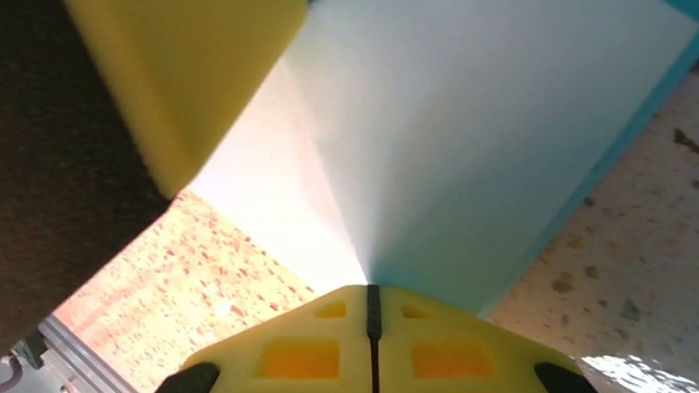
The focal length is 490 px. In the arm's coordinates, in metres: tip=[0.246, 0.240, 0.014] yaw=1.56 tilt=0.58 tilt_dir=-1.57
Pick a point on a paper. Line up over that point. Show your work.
Paper: at (469, 63)
Spot straight below the gripper: (395, 286)
Offset right in the picture ≈ 0.012 m
Offset up in the picture ≈ 0.050 m
Picture right, in the arm's axes = (cos(yaw), sin(yaw)) = (cos(1.56), sin(1.56)) = (0.011, 1.000)
Picture up, in the arm's axes = (-sin(yaw), cos(yaw)) = (-1.000, 0.011)
Move = offset right × picture right + offset up × picture up = 0.012 × (0.011, 1.000) + 0.050 × (-1.000, 0.011) = (-0.050, 0.013) m
Goal = tip + move = (0.246, 0.240) + (-0.050, 0.013) = (0.196, 0.253) m
Length of the move = √((-0.050)² + 0.013²) = 0.052 m
Lined up before moving (within 0.02 m)? 0.052 ≥ 0.02, so no
